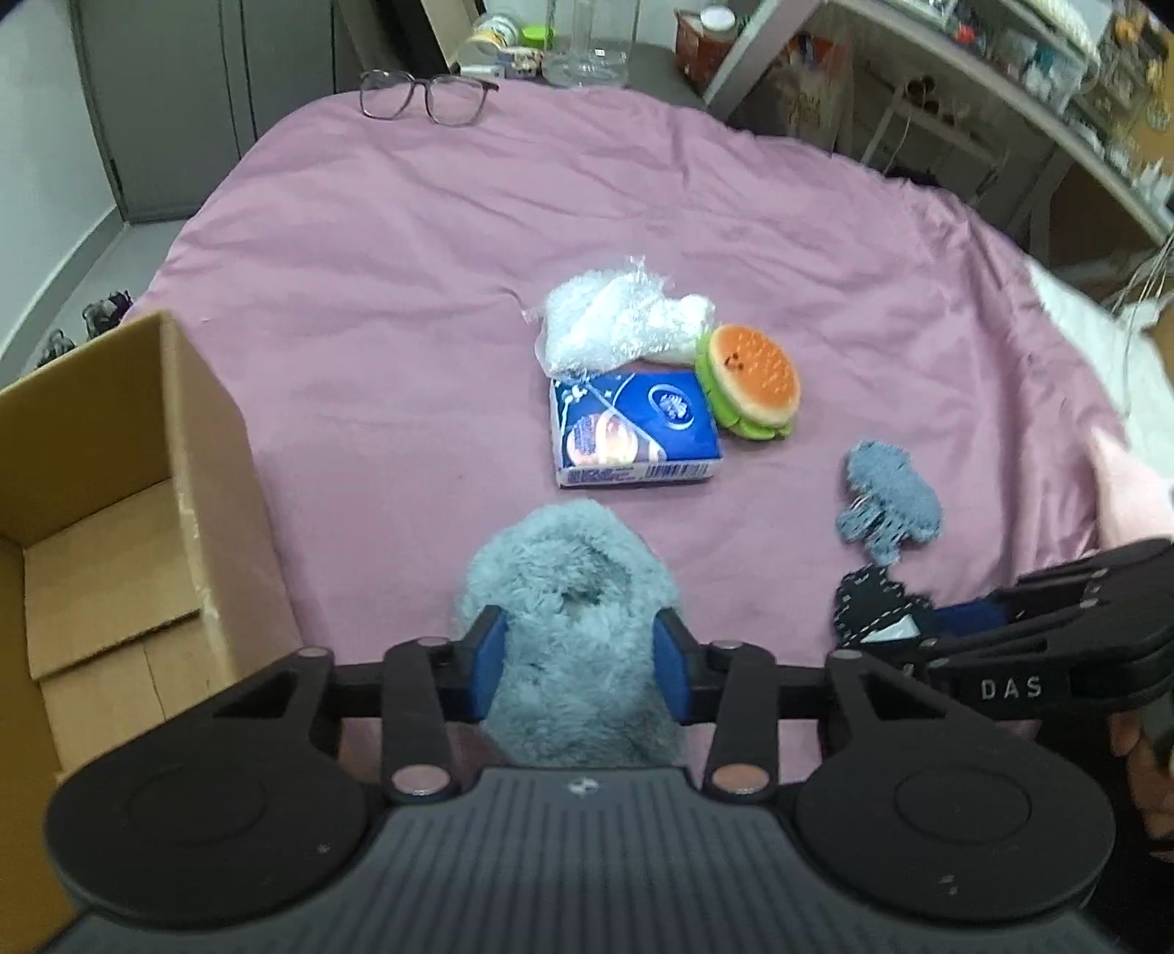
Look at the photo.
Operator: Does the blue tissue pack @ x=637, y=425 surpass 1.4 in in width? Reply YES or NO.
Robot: YES
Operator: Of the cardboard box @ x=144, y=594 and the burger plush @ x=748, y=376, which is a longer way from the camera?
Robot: That's the burger plush.
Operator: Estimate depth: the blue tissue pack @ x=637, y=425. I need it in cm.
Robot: 24.0 cm from the camera.
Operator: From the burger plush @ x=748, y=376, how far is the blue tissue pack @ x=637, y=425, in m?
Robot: roughly 0.060 m
